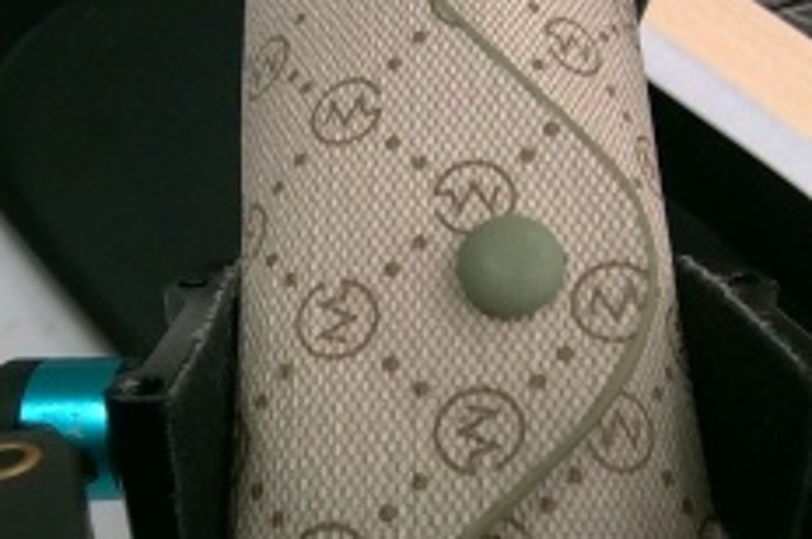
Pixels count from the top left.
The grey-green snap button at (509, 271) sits 8.5 cm from the camera.
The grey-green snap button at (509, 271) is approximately 1.2 cm in width.
